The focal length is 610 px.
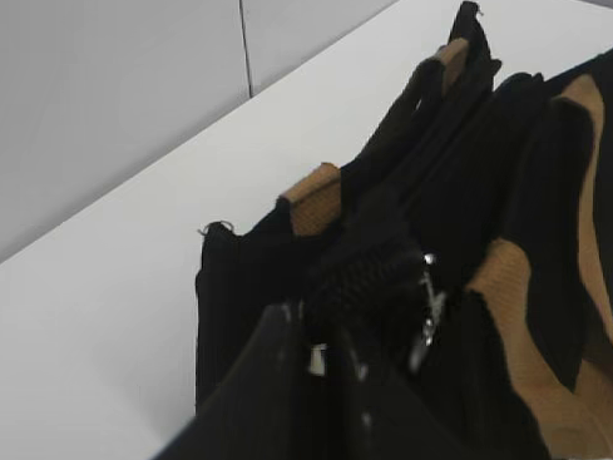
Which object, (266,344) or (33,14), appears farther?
(33,14)

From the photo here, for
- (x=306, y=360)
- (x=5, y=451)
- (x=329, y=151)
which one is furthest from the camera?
(x=329, y=151)

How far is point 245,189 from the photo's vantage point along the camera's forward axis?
1.623 ft

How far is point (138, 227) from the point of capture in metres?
0.47

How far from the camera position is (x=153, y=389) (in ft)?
1.24

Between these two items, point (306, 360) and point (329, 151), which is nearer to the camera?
point (306, 360)

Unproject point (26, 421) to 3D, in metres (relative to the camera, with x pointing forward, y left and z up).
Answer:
(0.359, 0.158, -0.108)

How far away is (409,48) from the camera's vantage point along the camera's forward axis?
25.09 inches

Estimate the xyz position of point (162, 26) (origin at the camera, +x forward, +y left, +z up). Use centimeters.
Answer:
(49.0, 11.7, 16.5)

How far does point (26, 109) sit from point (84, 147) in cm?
6.1

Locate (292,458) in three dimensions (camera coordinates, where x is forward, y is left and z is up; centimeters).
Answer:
(7.4, 0.2, -2.6)

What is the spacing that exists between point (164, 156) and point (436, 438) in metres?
0.48

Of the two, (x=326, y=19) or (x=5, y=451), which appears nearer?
(x=5, y=451)

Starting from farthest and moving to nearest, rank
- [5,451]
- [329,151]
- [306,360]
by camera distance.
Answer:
1. [329,151]
2. [5,451]
3. [306,360]

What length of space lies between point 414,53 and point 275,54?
14.5 cm

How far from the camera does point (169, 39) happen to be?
19.82 inches

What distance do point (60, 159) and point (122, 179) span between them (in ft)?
0.21

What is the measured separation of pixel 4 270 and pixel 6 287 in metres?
0.02

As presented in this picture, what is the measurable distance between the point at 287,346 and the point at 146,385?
11.99 inches

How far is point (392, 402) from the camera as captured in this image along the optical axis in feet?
0.28

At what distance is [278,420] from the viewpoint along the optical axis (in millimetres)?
80

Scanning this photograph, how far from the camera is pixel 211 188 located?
1.633 ft

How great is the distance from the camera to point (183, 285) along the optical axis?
16.91 inches
